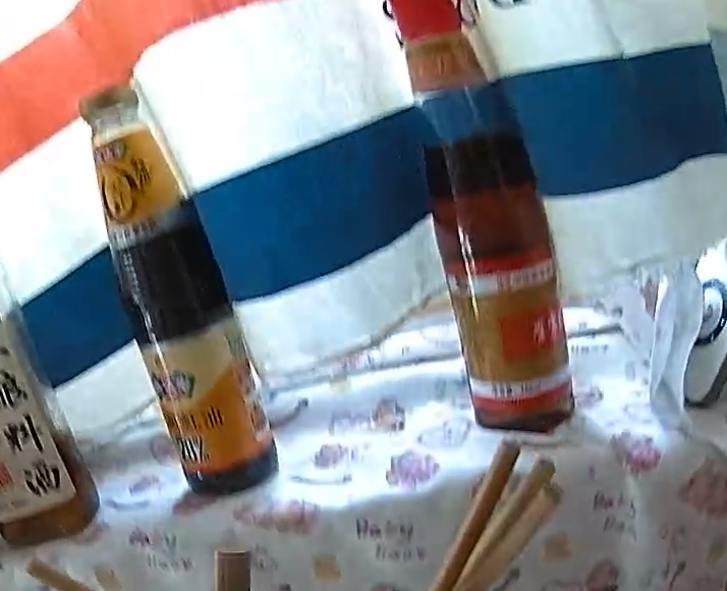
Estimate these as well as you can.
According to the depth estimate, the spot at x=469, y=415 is 38.7 centimeters from the camera.
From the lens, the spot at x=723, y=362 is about 31.7 centimeters away.
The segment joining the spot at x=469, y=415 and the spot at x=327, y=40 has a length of 23.6 centimeters.
